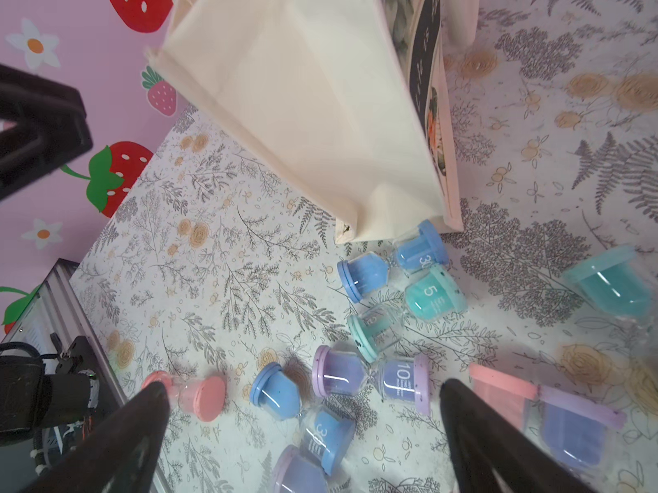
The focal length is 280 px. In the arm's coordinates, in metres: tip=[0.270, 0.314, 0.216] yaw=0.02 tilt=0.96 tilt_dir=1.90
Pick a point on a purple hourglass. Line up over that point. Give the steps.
Purple hourglass: pixel (374, 377)
Spot straight below the gripper: (383, 387)
Error right in the picture ≈ -0.011 m
Error up in the picture ≈ 0.008 m
Picture right, in the arm's axes = (cos(yaw), sin(yaw)) = (cos(0.02), sin(0.02)) = (1.000, 0.020)
Picture up, in the arm's axes = (-sin(yaw), cos(yaw)) = (-0.020, 1.000)
Move = error right * picture right + error up * picture up = -0.011 * (1.000, 0.020) + 0.008 * (-0.020, 1.000) = (-0.011, 0.008) m
Goal = tip + move = (0.270, 0.314) + (-0.011, 0.008) = (0.259, 0.322) m
Length of the move = sqrt((-0.011)^2 + 0.008^2) = 0.014 m
Lined up before moving (within 0.02 m)? 0.014 < 0.02, so yes
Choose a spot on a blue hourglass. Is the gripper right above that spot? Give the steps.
Blue hourglass: pixel (390, 265)
Spot straight below the gripper: (383, 387)
Error right in the picture ≈ 0.017 m
Error up in the picture ≈ 0.106 m
Picture right, in the arm's axes = (cos(yaw), sin(yaw)) = (cos(0.02), sin(0.02)) = (1.000, 0.020)
Picture up, in the arm's axes = (-sin(yaw), cos(yaw)) = (-0.020, 1.000)
Move = error right * picture right + error up * picture up = 0.017 * (1.000, 0.020) + 0.106 * (-0.020, 1.000) = (0.015, 0.106) m
Goal = tip + move = (0.270, 0.314) + (0.015, 0.106) = (0.285, 0.420) m
Length of the move = sqrt(0.015^2 + 0.106^2) = 0.107 m
Lined up (within 0.02 m)? 0.107 >= 0.02, so no
